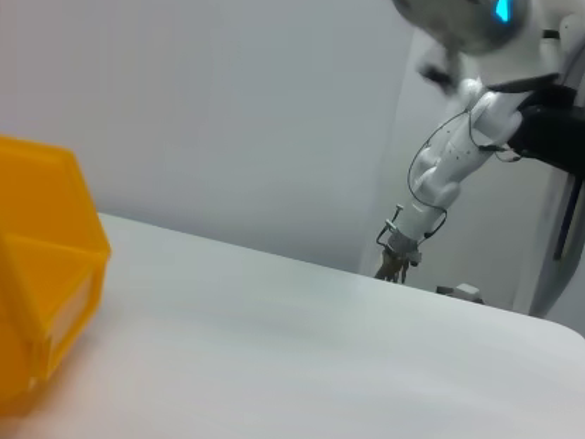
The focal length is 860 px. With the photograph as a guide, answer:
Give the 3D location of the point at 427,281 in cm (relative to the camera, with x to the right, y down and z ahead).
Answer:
(36.4, 16.7, 236.2)

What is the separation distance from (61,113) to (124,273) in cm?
22.4

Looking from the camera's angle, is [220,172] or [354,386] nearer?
[354,386]

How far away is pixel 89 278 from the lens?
19.90 inches

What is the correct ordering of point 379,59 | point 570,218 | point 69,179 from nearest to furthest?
point 69,179 < point 379,59 < point 570,218

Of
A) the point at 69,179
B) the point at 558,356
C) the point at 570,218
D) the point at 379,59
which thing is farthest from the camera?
the point at 570,218

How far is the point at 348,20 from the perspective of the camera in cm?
78.8

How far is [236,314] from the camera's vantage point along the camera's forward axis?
645mm

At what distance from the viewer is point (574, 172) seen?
193.1 cm

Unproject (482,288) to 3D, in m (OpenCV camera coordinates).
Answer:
(0.495, 0.180, 2.302)

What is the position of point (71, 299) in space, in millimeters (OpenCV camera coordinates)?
(-121, 44, 467)

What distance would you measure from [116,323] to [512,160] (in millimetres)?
1633

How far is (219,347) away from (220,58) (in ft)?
1.064

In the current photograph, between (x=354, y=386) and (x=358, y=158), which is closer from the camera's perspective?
(x=354, y=386)

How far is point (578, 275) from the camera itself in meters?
1.970

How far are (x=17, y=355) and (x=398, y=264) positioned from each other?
1696 mm

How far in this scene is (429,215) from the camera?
1994 mm

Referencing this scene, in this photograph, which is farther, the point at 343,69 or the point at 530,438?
the point at 343,69

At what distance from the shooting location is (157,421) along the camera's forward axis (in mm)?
474

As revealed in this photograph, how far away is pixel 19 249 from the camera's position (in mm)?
521

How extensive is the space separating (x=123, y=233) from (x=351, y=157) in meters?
0.226

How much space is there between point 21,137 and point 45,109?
3.8 cm

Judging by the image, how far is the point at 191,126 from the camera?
0.817m
